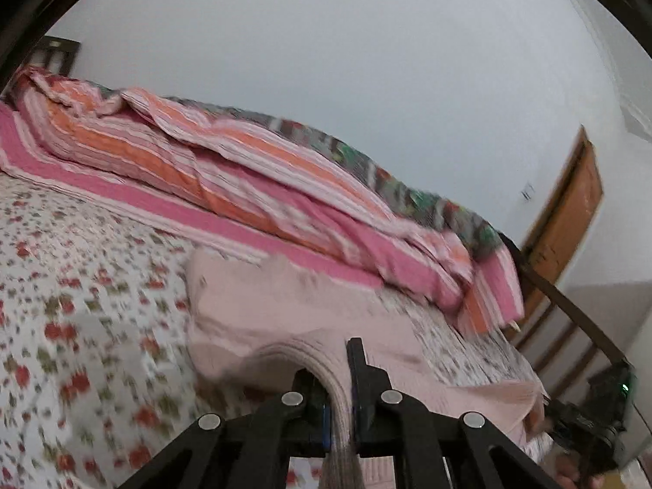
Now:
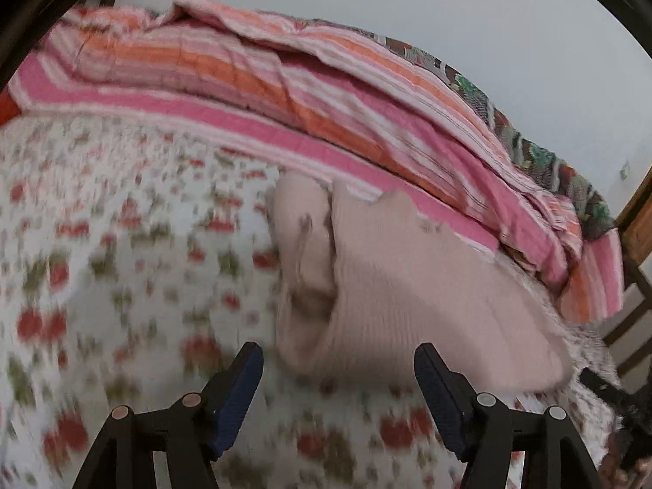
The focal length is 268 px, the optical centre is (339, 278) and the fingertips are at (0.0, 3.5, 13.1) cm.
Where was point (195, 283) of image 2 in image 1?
[144, 316]
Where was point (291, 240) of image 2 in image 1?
[195, 292]
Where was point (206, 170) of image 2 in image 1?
[145, 247]
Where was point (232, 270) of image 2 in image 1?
[164, 311]
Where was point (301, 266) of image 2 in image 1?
[199, 305]
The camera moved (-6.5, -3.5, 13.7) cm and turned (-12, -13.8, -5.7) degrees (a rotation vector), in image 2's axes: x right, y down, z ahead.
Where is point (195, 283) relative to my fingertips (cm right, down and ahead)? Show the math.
Same point in image 1: (144, 316)
Lens distortion: too large to triangulate
Estimated depth ≈ 14.5 cm
Right of the camera ≈ -8.7 cm
Down from the camera ≈ 0.3 cm
Offset = (right, down, depth) - fingertips = (-8.7, 0.3, 14.5) - (0.0, 3.5, 13.1) = (-8.7, -3.2, 1.4) cm
Between the fingers? no
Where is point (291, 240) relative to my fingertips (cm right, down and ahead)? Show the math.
Same point in image 1: (195, 292)
Lens distortion: too large to triangulate
Estimated depth ≈ 18.8 cm
Right of the camera = (x - centre x) × depth / focal length = (291 - 339) × 18.8 / 268 = -3.4 cm
Down from the camera = (y - centre y) × depth / focal length = (240 - 278) × 18.8 / 268 = -2.7 cm
Offset = (right, down, depth) - fingertips = (-3.4, -2.7, 18.8) - (0.0, 3.5, 13.1) = (-3.4, -6.2, 5.7) cm
Between the fingers? no
